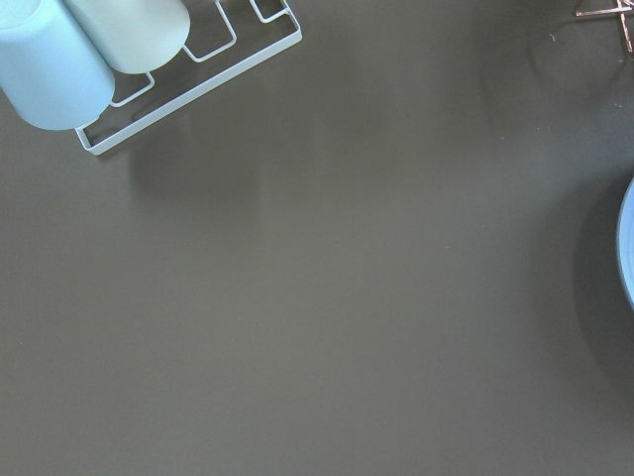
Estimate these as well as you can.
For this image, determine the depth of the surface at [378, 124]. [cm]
Roughly 41.3 cm.
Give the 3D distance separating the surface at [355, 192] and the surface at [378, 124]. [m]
Approximately 0.066 m.
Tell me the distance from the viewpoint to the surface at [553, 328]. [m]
It's 0.370 m away.
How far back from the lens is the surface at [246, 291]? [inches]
It's roughly 15.8 in from the lens.
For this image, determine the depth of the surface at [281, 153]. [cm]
Its depth is about 41.8 cm.
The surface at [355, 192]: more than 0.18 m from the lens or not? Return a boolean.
true
